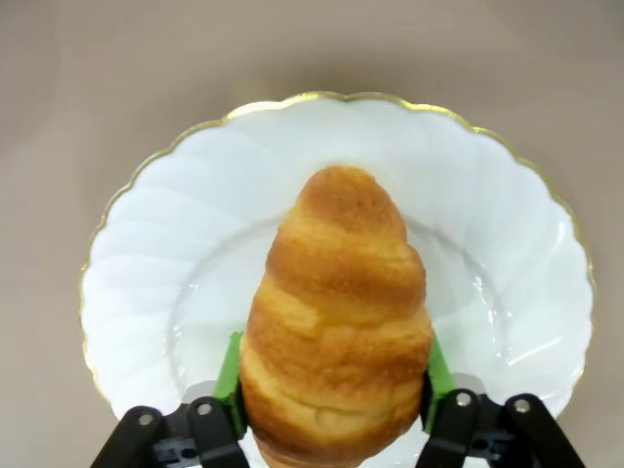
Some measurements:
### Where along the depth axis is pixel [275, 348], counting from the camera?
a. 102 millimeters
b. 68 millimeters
a.

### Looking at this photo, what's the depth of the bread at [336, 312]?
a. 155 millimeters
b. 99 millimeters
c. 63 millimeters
b.

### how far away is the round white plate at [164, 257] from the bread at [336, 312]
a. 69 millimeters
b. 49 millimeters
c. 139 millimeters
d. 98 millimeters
a.

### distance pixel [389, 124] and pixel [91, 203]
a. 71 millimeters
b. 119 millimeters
b.

